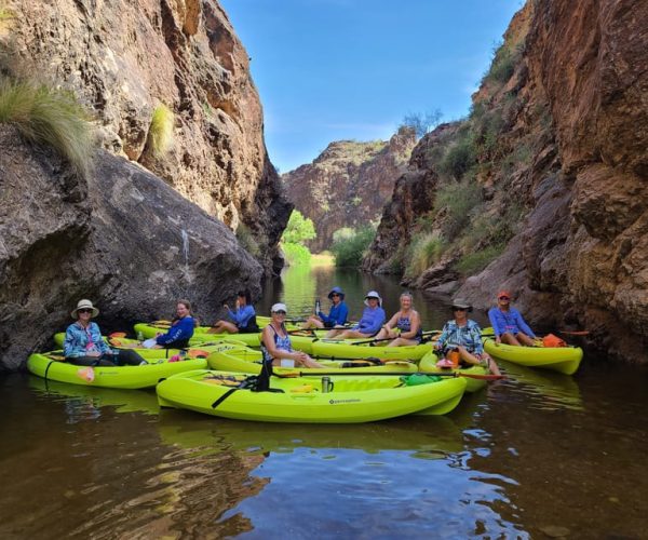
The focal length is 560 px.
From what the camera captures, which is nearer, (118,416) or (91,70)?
(118,416)

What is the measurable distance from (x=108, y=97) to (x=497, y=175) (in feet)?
54.4

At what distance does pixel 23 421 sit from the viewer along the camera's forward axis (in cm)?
556

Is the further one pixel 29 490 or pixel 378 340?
pixel 378 340

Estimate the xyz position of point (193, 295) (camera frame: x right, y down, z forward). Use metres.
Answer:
(-2.64, 0.52, 11.43)

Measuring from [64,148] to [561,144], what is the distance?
337 inches

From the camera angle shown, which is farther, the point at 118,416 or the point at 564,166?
the point at 564,166

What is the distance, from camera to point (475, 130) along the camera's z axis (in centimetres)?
2884

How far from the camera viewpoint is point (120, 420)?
18.8 feet

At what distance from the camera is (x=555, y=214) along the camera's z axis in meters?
11.0

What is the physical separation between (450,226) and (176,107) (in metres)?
13.0

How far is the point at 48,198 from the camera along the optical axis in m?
7.49

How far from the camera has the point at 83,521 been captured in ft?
11.5

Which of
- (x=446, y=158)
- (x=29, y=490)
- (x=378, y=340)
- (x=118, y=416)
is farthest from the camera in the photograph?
(x=446, y=158)

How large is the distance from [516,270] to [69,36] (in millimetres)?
11408

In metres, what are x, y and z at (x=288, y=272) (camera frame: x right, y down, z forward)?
(-2.90, 0.22, 46.47)

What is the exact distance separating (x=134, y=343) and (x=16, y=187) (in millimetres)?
2756

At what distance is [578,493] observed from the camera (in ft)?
12.8

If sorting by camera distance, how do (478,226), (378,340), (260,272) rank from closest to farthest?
(378,340), (260,272), (478,226)

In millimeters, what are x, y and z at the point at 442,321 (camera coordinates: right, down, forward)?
(2842, 1233, 13516)

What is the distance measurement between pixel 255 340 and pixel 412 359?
2.89 metres

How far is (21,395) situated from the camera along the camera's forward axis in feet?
21.4

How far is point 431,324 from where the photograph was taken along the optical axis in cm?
1302
